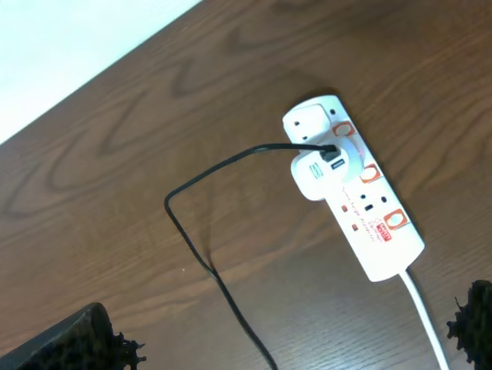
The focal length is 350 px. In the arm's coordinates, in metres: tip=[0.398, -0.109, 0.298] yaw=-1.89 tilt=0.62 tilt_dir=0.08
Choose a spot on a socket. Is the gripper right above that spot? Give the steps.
Socket: pixel (362, 201)
Where the gripper would land: (353, 262)
Offset right in the picture ≈ 0.012 m
Offset up in the picture ≈ 0.064 m
Picture right, in the arm's axes = (cos(yaw), sin(yaw)) = (cos(-1.89), sin(-1.89)) = (-0.314, -0.949)
Picture up, in the arm's axes = (-sin(yaw), cos(yaw)) = (0.949, -0.314)
Move = offset right × picture right + offset up × picture up = 0.012 × (-0.314, -0.949) + 0.064 × (0.949, -0.314) = (0.057, -0.031) m
Goal = tip + move = (0.398, -0.109) + (0.057, -0.031) = (0.455, -0.140) m
Distance to move = √(0.057² + (-0.031)²) = 0.065 m
Lined up (within 0.02 m)? 0.065 ≥ 0.02, so no
